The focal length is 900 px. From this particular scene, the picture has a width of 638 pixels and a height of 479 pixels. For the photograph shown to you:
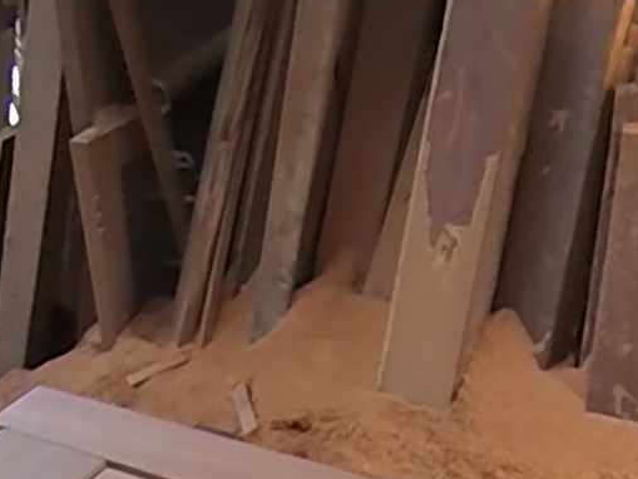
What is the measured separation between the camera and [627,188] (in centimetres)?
109.7

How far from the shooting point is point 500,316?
1.23m

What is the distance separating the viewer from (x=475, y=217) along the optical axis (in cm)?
119.5

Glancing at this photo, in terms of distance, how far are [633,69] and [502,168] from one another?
204 mm

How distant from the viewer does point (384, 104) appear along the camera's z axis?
1.41 metres

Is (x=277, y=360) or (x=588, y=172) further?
(x=277, y=360)

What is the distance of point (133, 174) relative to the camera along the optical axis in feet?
5.23

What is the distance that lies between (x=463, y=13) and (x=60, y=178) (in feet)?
3.18

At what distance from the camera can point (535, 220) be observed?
1.17m

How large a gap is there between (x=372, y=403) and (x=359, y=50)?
54.9 centimetres

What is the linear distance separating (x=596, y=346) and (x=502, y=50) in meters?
0.40

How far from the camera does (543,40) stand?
3.728ft

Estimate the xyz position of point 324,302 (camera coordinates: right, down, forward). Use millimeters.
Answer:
(8, 104, 1463)

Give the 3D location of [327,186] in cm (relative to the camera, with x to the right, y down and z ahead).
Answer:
(1.5, -8.8, 148.5)

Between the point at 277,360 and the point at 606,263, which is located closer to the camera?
the point at 606,263

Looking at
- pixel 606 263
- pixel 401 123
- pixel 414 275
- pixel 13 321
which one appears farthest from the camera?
pixel 13 321

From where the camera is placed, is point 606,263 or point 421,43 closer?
point 606,263

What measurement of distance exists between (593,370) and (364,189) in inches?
19.43

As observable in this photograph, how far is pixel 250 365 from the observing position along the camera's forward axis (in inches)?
58.81

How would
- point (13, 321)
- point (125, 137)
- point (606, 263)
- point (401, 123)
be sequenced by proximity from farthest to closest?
point (13, 321)
point (125, 137)
point (401, 123)
point (606, 263)

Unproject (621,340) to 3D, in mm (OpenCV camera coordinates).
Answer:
(379, 127, 1119)

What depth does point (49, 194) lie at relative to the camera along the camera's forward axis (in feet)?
6.00

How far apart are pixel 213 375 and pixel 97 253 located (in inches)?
11.82
